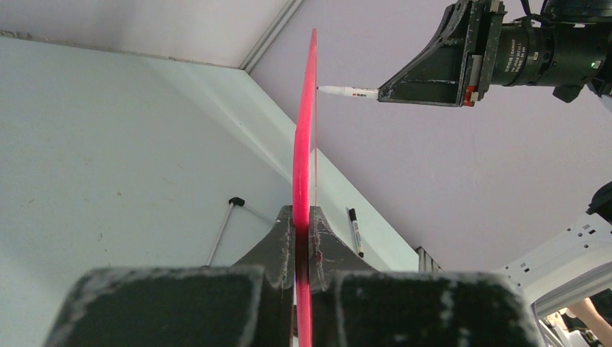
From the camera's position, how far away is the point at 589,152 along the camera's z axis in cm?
69.6

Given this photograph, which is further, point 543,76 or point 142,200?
point 142,200

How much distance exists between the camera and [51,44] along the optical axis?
1.396 ft

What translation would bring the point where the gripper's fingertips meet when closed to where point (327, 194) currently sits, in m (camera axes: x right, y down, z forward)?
(0.045, 0.028, 0.556)

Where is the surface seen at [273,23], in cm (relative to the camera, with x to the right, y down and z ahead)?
(-9.6, -41.0, 84.3)

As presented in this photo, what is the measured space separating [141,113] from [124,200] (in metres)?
0.173

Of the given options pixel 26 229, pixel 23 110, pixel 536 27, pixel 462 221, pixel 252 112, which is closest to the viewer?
pixel 26 229

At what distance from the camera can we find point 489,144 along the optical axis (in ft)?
2.490

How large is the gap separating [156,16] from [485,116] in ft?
2.431

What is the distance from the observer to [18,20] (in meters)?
0.398

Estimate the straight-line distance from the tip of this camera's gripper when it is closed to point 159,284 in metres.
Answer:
0.116

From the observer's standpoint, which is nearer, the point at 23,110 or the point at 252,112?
the point at 23,110

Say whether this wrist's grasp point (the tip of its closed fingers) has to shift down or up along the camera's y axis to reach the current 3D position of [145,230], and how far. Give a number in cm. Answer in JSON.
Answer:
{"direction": "down", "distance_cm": 4.1}

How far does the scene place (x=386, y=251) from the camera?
0.711 meters

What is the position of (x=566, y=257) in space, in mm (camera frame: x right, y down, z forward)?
(385, 125, 457)

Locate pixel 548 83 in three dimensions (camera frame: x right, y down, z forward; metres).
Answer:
(0.245, -0.092, 0.313)

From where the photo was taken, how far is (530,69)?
11.68 inches

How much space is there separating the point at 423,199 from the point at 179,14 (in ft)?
2.346

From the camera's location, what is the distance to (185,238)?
35.6cm

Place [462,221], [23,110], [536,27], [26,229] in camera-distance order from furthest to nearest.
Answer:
[462,221] > [23,110] > [536,27] > [26,229]

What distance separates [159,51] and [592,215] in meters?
0.802

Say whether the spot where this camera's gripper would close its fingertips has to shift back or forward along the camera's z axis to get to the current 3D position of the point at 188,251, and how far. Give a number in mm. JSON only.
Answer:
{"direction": "forward", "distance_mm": 199}

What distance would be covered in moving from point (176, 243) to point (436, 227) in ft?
2.334

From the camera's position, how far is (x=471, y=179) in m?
0.790

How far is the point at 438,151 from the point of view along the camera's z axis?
80.0cm

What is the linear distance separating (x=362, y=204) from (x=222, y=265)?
1.663 ft

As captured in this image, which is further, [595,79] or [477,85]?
[595,79]
